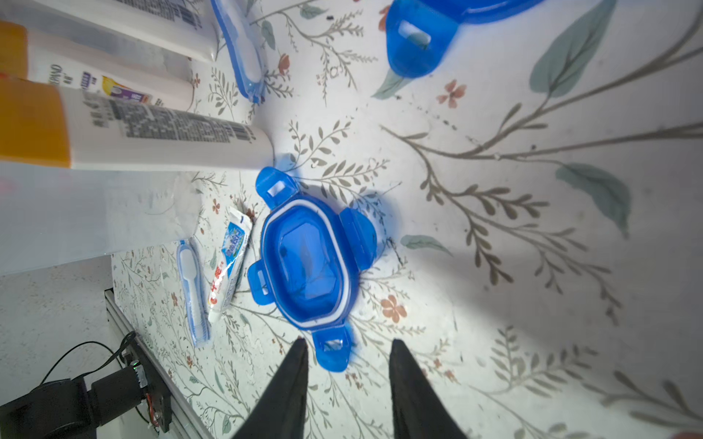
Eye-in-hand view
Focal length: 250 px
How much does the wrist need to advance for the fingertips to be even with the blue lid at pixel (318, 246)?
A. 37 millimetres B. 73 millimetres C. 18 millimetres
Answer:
B. 73 millimetres
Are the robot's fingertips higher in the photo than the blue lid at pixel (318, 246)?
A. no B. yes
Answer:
A. no
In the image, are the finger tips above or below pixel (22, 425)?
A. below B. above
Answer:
B. above
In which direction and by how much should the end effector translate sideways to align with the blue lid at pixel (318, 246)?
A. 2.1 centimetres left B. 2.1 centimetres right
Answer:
A. 2.1 centimetres left
